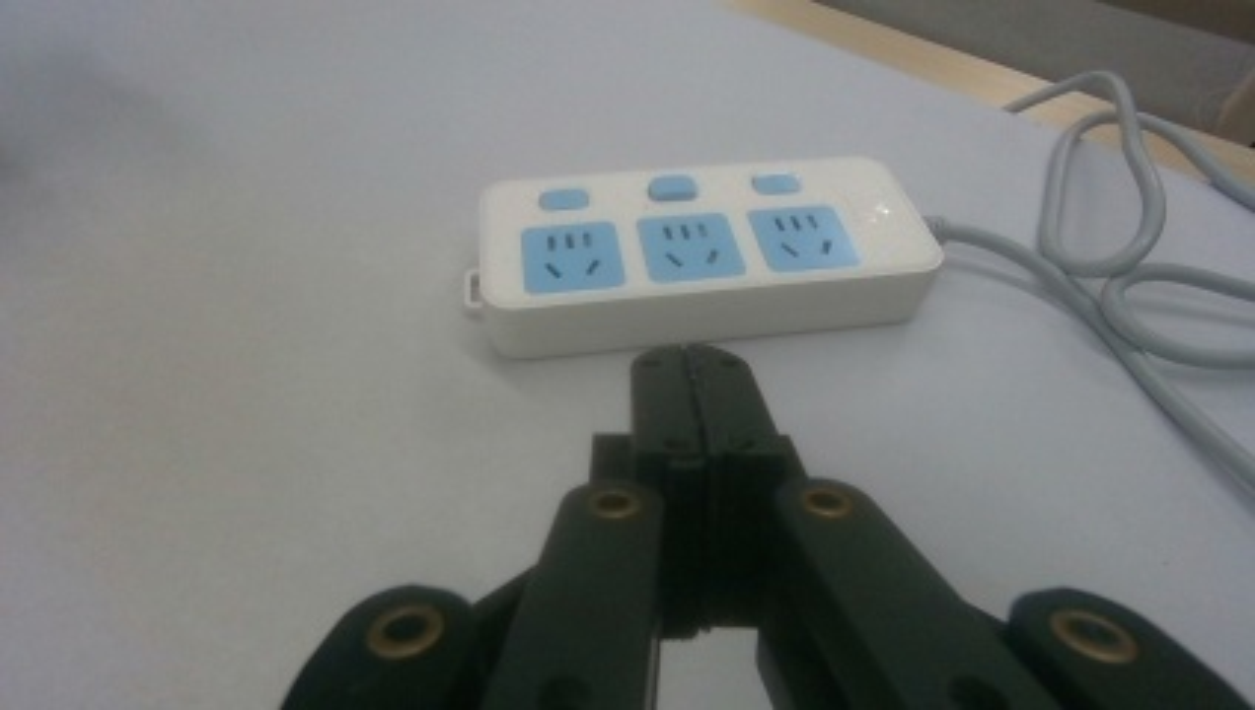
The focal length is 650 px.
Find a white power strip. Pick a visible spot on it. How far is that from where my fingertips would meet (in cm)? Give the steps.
Where the fingertips would meet: pixel (677, 392), depth ≈ 11.2 cm
White power strip: pixel (652, 258), depth ≈ 22.5 cm
Ahead = object depth - fingertip depth = 22.5 - 11.2 = 11.3 cm
Right of the fingertips ≈ 0.0 cm
Down from the fingertips ≈ -4.0 cm
Straight-line distance = √(ahead² + right² + down²) = √(11.3² + 0.0² + (-4.0)²) = 12.0 cm
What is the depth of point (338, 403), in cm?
22.0
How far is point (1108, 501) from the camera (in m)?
0.204
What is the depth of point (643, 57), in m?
0.377
